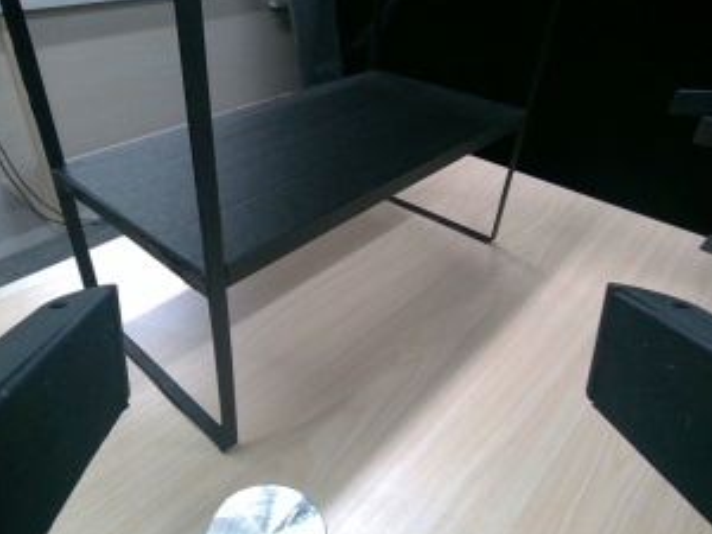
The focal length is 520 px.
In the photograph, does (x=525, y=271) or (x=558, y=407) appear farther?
(x=525, y=271)

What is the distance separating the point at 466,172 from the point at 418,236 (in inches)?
8.77

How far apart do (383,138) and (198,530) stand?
0.316 m

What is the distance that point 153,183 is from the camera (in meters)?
0.331

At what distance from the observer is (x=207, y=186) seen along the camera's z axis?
232mm

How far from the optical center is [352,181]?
0.358 metres

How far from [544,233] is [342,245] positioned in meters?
0.244

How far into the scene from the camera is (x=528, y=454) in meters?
0.367

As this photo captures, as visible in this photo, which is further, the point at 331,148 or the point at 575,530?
the point at 331,148

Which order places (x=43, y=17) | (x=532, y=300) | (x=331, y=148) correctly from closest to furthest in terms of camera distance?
(x=331, y=148)
(x=532, y=300)
(x=43, y=17)

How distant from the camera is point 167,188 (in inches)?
12.83

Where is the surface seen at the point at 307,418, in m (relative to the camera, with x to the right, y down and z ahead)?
(-0.036, 0.110, 0.371)

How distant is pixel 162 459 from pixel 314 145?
0.840 feet

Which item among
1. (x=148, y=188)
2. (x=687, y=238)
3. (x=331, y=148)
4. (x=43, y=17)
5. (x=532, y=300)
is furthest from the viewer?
(x=43, y=17)

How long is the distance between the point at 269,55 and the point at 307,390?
5.833ft

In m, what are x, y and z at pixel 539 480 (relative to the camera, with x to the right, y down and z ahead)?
(0.120, 0.141, 0.350)

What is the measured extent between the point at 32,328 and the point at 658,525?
1.250 ft

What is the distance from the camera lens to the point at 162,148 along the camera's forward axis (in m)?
0.381

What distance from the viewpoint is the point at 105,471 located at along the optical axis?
31.8cm

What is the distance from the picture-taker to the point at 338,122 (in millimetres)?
454

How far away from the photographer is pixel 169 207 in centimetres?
30.6

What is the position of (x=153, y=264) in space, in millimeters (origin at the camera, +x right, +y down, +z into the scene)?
(-211, -3, 515)

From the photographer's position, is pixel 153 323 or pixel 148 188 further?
pixel 153 323
